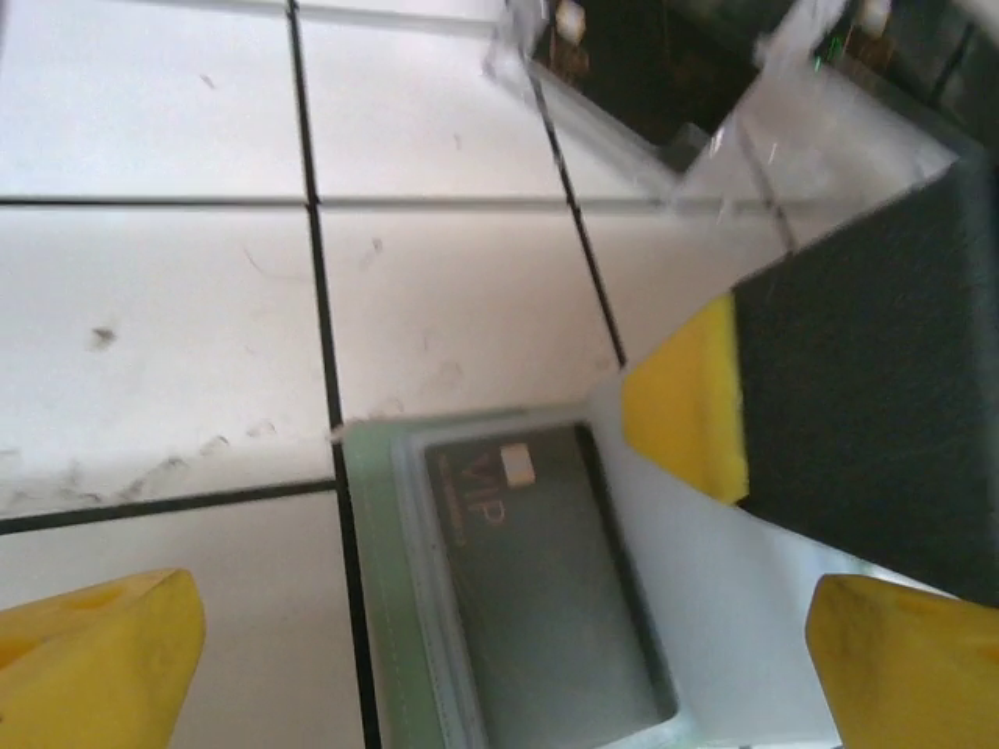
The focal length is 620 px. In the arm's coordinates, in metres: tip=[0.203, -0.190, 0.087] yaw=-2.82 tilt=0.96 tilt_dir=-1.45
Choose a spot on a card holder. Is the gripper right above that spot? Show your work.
Card holder: pixel (375, 592)
Where the gripper would land: (419, 640)
Gap right in the picture: about -0.012 m
Gap up in the picture: about 0.011 m
Picture right, in the arm's axes = (cos(yaw), sin(yaw)) = (cos(-2.82), sin(-2.82)) = (-0.949, -0.316)
Picture up, in the arm's axes = (-sin(yaw), cos(yaw)) = (0.316, -0.949)
Move = gap right * picture right + gap up * picture up = -0.012 * (-0.949, -0.316) + 0.011 * (0.316, -0.949) = (0.015, -0.007) m
Target = tip + move = (0.203, -0.190) + (0.015, -0.007) = (0.218, -0.197) m
Length of the move = sqrt(0.015^2 + (-0.007)^2) = 0.017 m
Lined up (within 0.02 m)? 0.017 < 0.02, so yes
